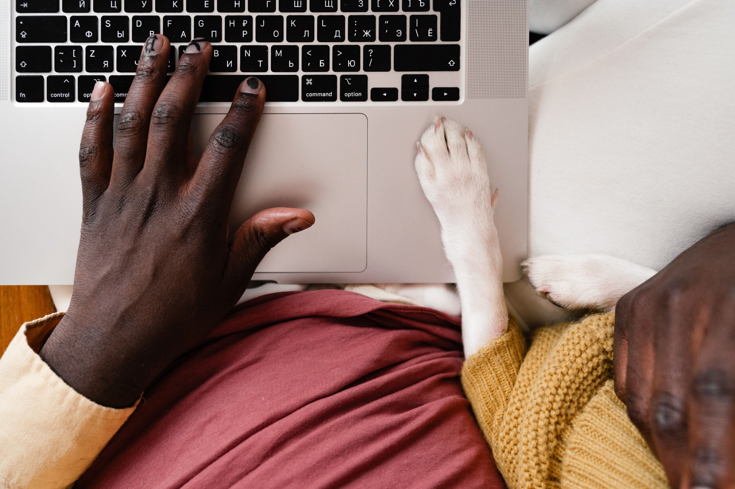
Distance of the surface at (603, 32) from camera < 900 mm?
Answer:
yes
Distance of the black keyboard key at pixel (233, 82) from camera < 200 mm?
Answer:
no
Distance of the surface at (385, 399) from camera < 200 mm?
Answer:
no
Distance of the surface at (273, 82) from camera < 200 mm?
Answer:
no
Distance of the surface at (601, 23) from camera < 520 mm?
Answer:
yes
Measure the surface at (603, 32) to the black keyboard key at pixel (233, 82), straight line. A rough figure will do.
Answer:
24 cm
